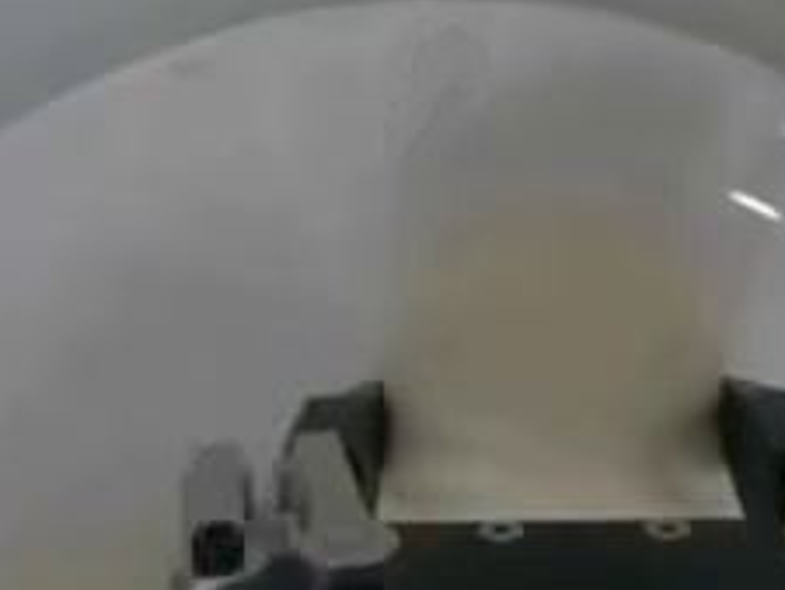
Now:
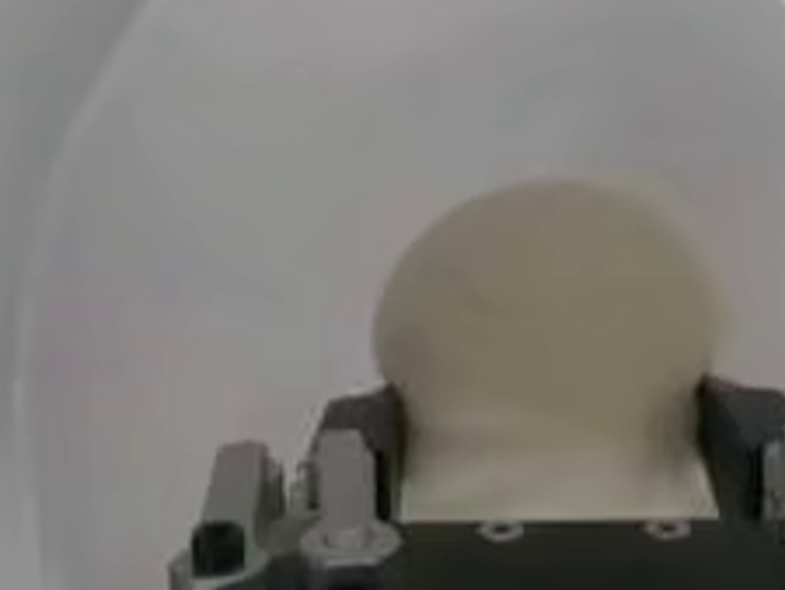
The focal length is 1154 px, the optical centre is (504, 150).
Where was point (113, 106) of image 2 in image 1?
out of view
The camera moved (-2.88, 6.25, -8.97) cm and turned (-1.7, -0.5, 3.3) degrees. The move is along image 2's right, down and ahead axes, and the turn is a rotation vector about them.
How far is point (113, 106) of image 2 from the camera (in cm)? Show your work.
Same point in image 1: out of view, so can't triangulate
Depth by eye ≈ 28.8 cm
